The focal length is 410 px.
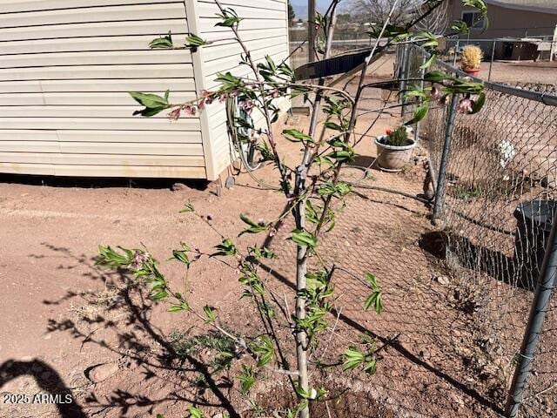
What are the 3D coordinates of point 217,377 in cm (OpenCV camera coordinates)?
(-40, 109, 266)

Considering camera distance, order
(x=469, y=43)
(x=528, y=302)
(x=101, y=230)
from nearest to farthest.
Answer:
(x=528, y=302) → (x=101, y=230) → (x=469, y=43)

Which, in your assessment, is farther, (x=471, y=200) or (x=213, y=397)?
(x=471, y=200)

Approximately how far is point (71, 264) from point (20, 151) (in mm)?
3040

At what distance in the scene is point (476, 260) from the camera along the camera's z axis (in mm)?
3836

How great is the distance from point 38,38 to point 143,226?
2.84 metres

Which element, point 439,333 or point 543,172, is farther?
point 543,172

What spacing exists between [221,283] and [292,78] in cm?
255

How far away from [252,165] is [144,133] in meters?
1.78

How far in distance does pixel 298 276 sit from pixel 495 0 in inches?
1195

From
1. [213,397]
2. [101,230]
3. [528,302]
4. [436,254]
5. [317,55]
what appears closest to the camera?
[317,55]

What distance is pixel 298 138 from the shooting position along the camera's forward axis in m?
1.17

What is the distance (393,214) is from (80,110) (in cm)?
432

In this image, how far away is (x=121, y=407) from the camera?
252 cm

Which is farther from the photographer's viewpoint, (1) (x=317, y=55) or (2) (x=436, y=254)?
(2) (x=436, y=254)

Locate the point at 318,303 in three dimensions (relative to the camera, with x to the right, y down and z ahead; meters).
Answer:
(0.16, 0.38, 1.65)

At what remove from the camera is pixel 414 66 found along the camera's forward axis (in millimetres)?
10984

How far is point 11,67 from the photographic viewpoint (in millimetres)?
5562

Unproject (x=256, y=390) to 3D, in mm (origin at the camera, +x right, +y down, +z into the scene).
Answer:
(-137, 1122, 2535)

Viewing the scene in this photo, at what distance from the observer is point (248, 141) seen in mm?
1780

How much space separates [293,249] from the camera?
13.8ft

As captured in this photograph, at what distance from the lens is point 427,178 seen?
18.6ft

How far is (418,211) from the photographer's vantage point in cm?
503
